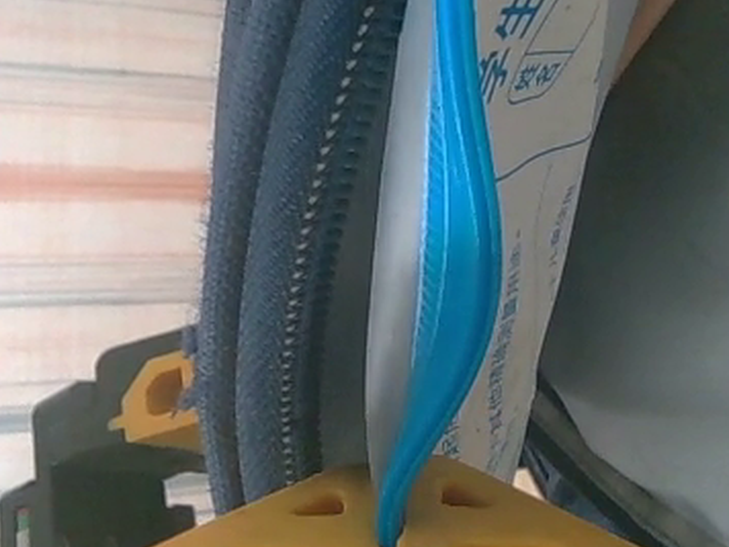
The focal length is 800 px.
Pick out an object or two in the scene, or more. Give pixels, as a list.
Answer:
- light-blue-and-white booklet [529,29]

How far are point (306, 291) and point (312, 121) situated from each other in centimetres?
1.9

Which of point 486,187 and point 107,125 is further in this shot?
point 107,125

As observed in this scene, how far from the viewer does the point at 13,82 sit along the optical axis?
73.6 cm

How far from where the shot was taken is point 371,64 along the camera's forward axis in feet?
0.246

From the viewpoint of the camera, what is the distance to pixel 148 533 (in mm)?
197

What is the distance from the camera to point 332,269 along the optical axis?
0.281ft

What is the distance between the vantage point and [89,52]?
30.00 inches

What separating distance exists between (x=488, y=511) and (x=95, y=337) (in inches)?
28.55

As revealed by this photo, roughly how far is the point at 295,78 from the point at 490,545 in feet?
0.155

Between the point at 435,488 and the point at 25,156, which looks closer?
the point at 435,488

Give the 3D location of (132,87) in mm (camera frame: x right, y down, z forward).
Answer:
(-225, -182, 775)

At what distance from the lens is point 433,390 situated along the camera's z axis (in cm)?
7.2

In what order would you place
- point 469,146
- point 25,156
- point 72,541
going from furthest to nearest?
point 25,156 > point 72,541 > point 469,146

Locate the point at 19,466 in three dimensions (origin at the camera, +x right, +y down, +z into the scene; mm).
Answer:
(-303, 168, 730)

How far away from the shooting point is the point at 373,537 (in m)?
0.075

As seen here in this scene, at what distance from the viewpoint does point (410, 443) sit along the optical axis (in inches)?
2.91
